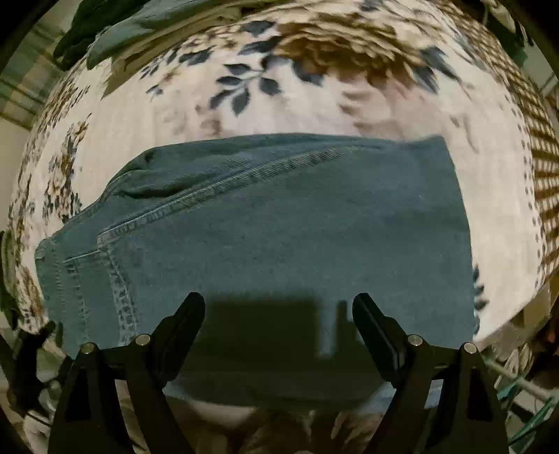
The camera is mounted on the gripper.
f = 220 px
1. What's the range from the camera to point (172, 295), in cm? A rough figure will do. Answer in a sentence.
Point (172, 295) appears at a camera distance of 17 centimetres.
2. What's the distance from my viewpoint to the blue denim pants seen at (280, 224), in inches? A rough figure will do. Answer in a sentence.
From the viewpoint of this photo, the blue denim pants seen at (280, 224) is 6 inches away.
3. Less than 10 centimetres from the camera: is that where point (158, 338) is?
yes
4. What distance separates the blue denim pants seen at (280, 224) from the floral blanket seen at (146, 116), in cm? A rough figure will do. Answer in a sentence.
Measured in 3D, the distance from the blue denim pants seen at (280, 224) to the floral blanket seen at (146, 116) is 23 centimetres.
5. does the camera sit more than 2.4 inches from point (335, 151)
yes
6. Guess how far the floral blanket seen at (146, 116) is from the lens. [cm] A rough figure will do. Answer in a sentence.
From the viewpoint of this photo, the floral blanket seen at (146, 116) is 20 centimetres away.
